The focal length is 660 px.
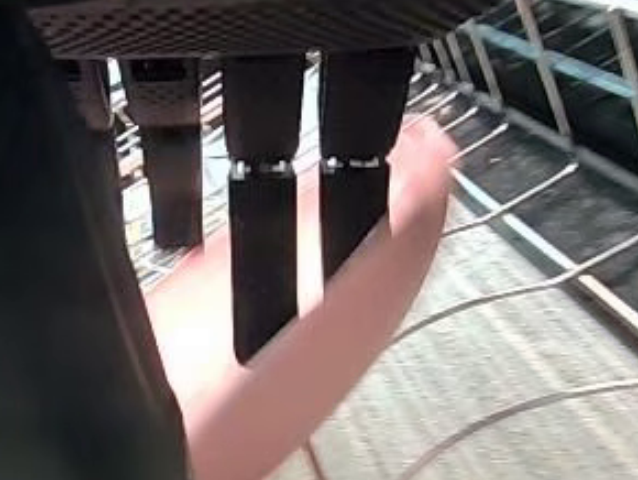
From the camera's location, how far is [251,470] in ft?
0.400

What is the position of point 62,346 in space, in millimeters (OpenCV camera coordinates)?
(-22, 9, 53)

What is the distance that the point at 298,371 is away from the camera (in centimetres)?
12.7

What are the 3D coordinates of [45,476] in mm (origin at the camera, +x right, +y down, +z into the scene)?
(-23, 20, 54)

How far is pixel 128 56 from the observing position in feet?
0.278

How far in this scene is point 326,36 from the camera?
0.272 ft

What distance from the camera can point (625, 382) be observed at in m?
0.219

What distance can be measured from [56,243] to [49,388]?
0.012 m

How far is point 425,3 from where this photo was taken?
7.2 centimetres

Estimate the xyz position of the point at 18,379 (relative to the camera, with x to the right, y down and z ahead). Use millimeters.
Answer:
(-24, 11, 50)

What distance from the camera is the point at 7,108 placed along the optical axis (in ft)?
0.158

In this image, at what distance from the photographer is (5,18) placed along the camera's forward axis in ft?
0.161

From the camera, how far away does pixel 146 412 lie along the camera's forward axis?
0.064 metres
